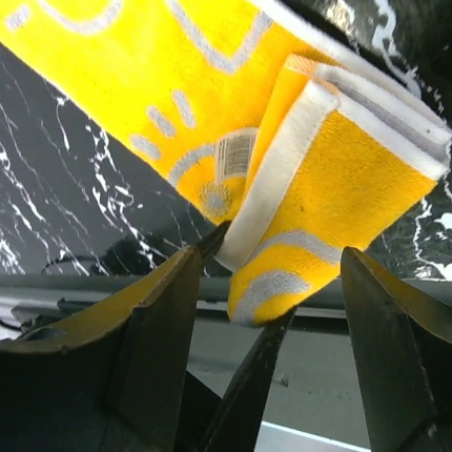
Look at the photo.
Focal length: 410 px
[request] Say whether the small printed label is left of the gripper.
[reply] yes
[request] Forward gap along the approach axis between gripper tips and the towel near column 287, row 139? Give it in centimetres. Tell me briefly.
[reply] Around 4 cm to go.
[request] In the direction the gripper is pointing, how far off is the small printed label? Give it in centimetres. Tell me briefly.
[reply] Something like 7 cm.
